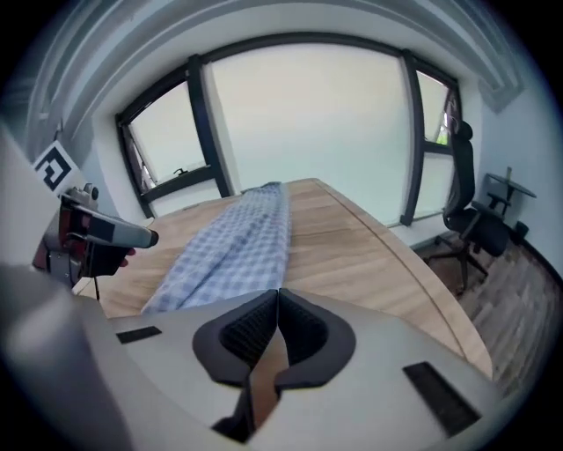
What's the depth to the surface at (348, 144)? A rough figure will do. 87 cm
What's the depth to the surface at (182, 216)? A rough figure will do. 55 cm
What's the depth to the surface at (312, 215)? A rough figure will do. 30 cm
What's the depth to the surface at (304, 117)? A rough figure will do. 79 cm
